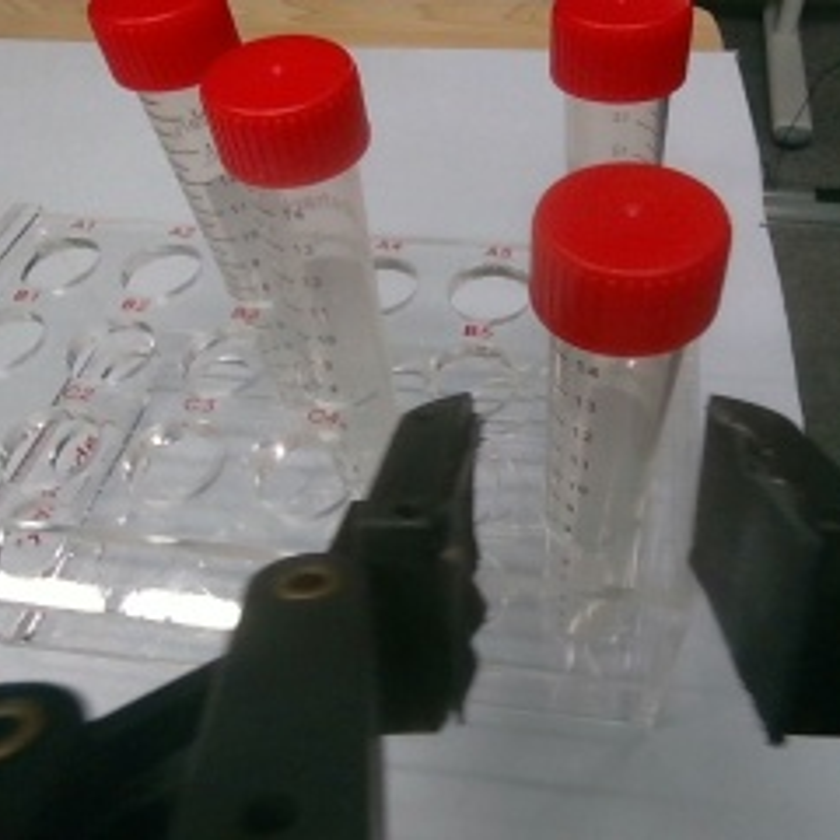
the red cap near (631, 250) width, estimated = 0.020m.
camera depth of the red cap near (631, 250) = 0.076m.
